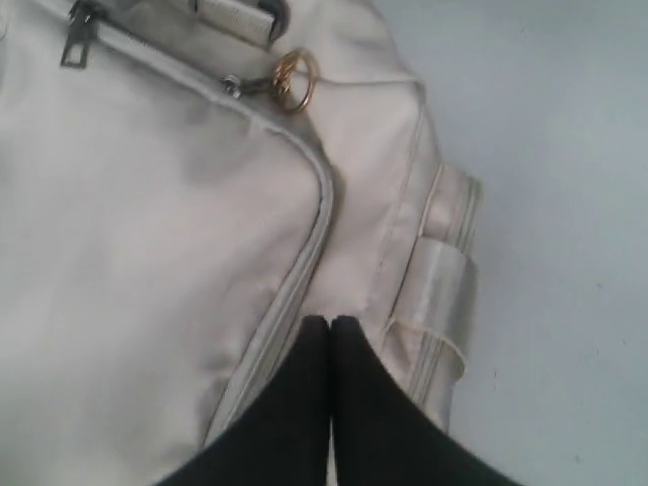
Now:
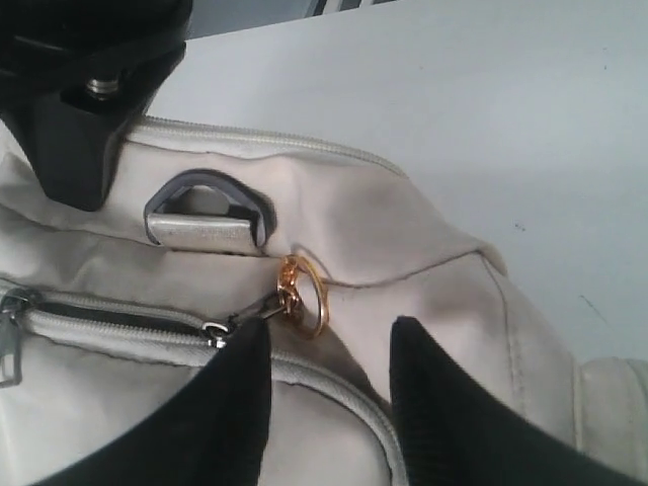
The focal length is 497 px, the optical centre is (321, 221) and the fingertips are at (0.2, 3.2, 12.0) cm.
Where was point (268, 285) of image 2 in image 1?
[267, 71]
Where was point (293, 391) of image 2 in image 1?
[274, 138]
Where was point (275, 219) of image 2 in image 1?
[287, 25]
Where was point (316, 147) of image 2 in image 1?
out of view
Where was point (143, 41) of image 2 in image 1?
out of view
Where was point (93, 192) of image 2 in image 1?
out of view
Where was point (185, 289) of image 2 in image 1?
[210, 51]
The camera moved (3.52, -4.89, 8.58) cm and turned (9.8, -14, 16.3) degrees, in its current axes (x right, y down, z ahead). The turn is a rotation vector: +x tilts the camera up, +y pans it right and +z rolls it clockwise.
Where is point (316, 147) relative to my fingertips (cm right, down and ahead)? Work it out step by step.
In image 1: out of view, so can't triangulate
Estimated depth ≈ 16.8 cm
Right of the camera = (x − centre x) × depth ÷ focal length = (316 − 321) × 16.8 ÷ 497 = -0.2 cm
Down from the camera = (y − centre y) × depth ÷ focal length = (147 − 221) × 16.8 ÷ 497 = -2.5 cm
Offset = (right, down, depth) − fingertips = (-0.2, -2.5, 16.8) − (0.2, 3.2, 12.0) = (-0.4, -5.7, 4.8) cm
Between the fingers? no
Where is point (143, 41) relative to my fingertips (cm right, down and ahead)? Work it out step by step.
In image 1: out of view, so can't triangulate
Estimated depth ≈ 13.5 cm
Right of the camera = (x − centre x) × depth ÷ focal length = (143 − 321) × 13.5 ÷ 497 = -4.8 cm
Down from the camera = (y − centre y) × depth ÷ focal length = (41 − 221) × 13.5 ÷ 497 = -4.9 cm
Offset = (right, down, depth) − fingertips = (-4.8, -4.9, 13.5) − (0.2, 3.2, 12.0) = (-5.0, -8.1, 1.5) cm
Between the fingers? no
